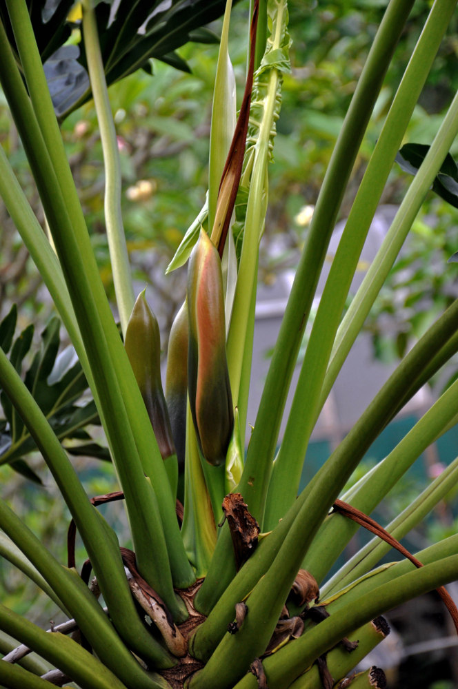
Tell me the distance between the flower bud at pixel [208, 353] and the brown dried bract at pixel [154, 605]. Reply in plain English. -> Approximately 0.275 m.
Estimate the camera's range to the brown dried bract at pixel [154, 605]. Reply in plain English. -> The camera is 1.029 m from the brown dried bract at pixel [154, 605].
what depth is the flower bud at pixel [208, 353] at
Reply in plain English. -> Roughly 1.060 m from the viewpoint.
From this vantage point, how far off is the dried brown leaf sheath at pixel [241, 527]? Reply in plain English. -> Approximately 1.000 m.
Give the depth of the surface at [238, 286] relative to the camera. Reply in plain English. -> The camera is 1.176 m from the surface at [238, 286].
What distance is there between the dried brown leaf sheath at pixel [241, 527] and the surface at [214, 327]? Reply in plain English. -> Close to 0.219 m.
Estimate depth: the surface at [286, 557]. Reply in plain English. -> Estimated at 0.927 m.
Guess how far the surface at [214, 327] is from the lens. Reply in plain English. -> Close to 1.066 m.
